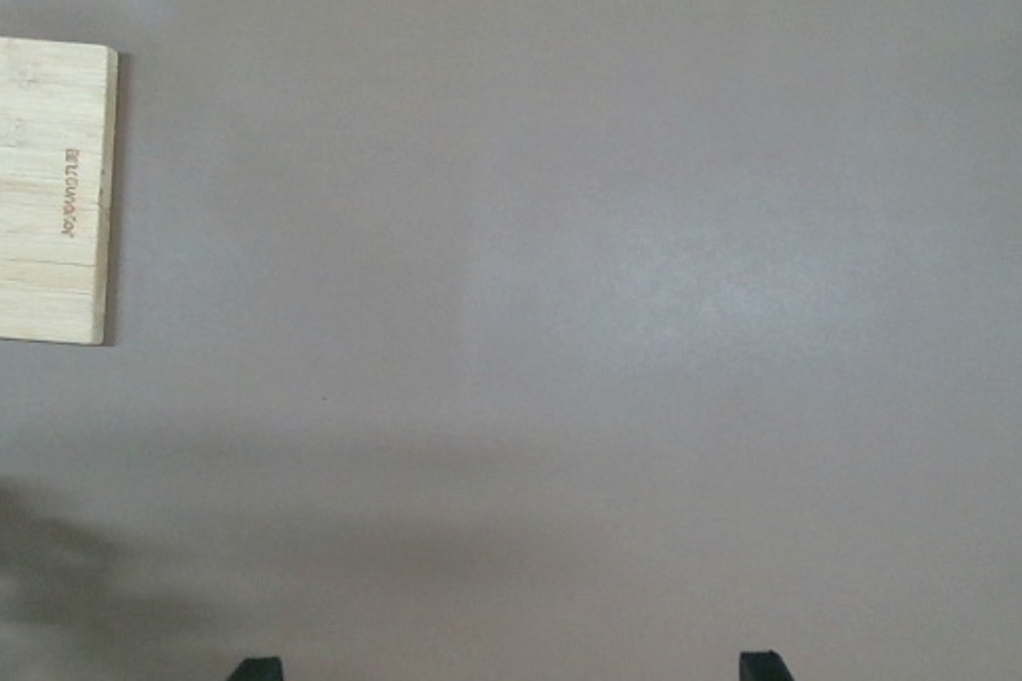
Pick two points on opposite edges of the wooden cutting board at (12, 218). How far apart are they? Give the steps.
Physical size ≈ 23.5 cm
Opposite edges: (6, 337), (21, 41)
Size in the image = √((21 − 6)² + (337 − 41)²) = 296 px
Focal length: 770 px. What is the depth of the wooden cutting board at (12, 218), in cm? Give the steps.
Distance = focal length × physical size ÷ size in the image = 770 × 23.5 ÷ 296 = 61.1 cm
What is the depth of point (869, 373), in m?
0.63
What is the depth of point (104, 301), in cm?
62.5
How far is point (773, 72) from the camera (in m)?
0.62
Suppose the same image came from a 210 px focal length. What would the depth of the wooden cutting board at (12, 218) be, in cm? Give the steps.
Distance = focal length × physical size ÷ size in the image = 210 × 23.5 ÷ 296 = 16.7 cm
